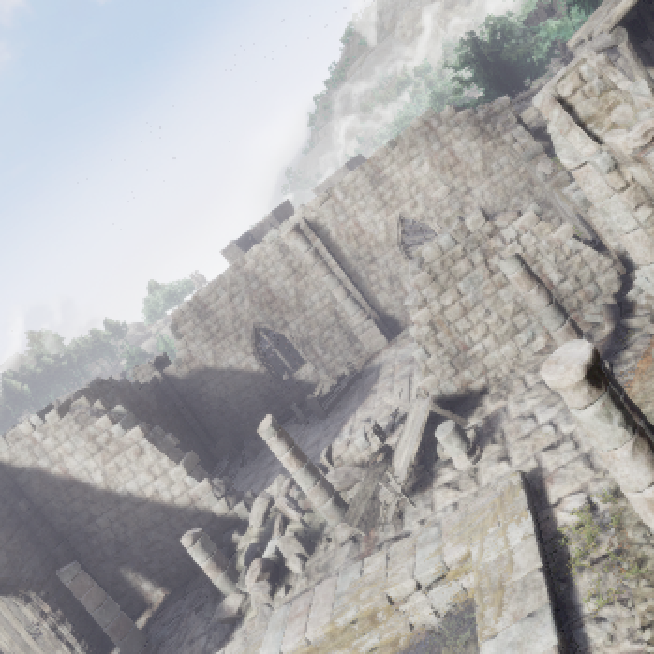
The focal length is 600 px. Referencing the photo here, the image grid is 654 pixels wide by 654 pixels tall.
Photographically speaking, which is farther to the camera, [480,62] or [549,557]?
[480,62]

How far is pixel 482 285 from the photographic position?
15.7 m

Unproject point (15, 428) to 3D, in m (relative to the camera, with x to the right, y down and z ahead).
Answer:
(-9.78, 2.96, 20.19)

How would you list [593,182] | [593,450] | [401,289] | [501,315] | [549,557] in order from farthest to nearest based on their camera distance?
[401,289] → [501,315] → [593,450] → [549,557] → [593,182]

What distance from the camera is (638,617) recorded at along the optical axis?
8.31 meters

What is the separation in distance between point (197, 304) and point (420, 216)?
1085cm

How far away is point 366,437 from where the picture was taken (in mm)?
17829

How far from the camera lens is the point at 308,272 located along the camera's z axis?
85.7 ft

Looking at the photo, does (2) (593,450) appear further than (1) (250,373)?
No

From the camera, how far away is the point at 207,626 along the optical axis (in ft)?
55.7

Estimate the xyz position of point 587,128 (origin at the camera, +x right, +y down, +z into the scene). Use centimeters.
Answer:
(439, -335, 949)

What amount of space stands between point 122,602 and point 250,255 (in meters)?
13.3

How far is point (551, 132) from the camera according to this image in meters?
9.69

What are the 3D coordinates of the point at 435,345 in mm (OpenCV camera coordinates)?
(2966, 386, 16462)

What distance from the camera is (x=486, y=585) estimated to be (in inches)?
404

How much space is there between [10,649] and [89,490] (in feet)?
15.4

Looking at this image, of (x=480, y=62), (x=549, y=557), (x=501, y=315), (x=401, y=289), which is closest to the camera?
(x=549, y=557)

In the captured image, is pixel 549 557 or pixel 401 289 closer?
pixel 549 557

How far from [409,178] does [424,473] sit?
1332cm

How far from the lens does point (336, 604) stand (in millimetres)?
12869

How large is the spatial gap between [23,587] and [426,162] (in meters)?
19.7

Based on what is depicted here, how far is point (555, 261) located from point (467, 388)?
4200 millimetres

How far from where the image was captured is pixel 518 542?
10511 mm
